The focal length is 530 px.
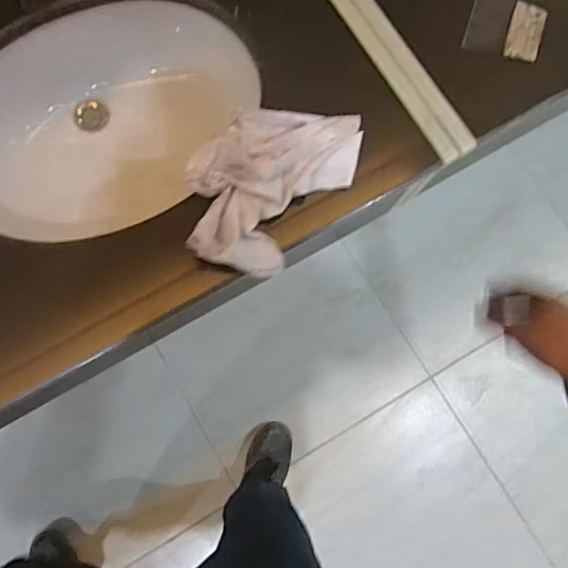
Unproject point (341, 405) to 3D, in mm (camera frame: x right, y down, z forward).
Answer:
(149, 339, 1475)

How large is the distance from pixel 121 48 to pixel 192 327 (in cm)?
76.5

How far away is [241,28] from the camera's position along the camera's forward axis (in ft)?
3.71

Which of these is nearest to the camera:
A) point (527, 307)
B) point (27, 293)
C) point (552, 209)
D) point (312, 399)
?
point (527, 307)

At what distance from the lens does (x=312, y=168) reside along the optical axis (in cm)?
68.1

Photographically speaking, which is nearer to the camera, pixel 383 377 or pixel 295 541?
pixel 295 541

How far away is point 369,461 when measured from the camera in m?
1.46

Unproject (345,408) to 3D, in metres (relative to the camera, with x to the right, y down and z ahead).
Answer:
(0.160, 0.347, 1.476)

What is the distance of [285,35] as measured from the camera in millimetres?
1143

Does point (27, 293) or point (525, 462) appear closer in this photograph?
point (27, 293)

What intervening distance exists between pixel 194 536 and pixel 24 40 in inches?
45.41

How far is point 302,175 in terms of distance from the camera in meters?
0.68

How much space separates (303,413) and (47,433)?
2.235ft

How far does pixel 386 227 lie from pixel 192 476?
85.7cm

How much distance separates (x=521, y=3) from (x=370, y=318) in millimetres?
872

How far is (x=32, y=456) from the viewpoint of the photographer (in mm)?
1277

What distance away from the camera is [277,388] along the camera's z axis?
4.836 feet

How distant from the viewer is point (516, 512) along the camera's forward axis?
1.42 metres

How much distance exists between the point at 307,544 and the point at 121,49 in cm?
84.2

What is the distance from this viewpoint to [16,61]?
30.70 inches

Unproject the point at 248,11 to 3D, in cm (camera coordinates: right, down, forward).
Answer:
(-8.1, -56.0, 112.2)

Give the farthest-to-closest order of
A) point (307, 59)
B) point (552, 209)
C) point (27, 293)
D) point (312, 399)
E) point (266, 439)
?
point (552, 209) > point (312, 399) > point (266, 439) > point (307, 59) > point (27, 293)

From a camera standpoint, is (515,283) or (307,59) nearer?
(515,283)
